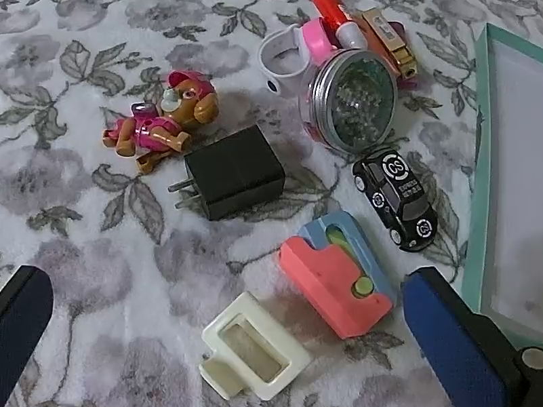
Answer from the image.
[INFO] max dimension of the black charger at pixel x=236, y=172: 2.6 in
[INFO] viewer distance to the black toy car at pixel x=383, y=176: 9.5 in
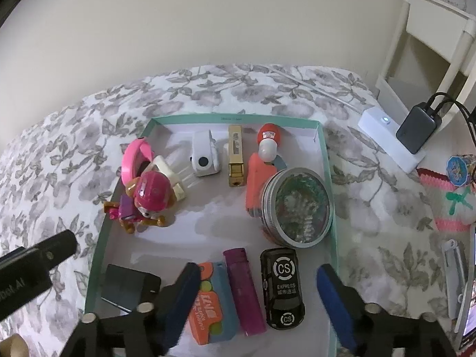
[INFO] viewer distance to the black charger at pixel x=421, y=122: 7.6 in
